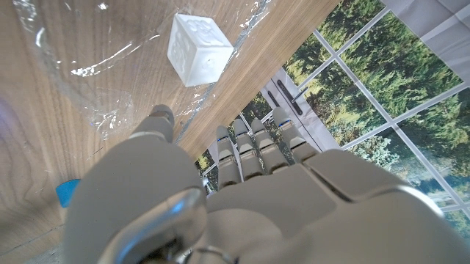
Verify: width of the small white box seen at 200,46 > 4 cm?
(A) No (B) Yes
Answer:
B
What distance is the small white box seen at 200,46 from the camera at?
(A) 8.4 cm (B) 4.0 cm (C) 17.5 cm (D) 1.9 cm
Answer:
C
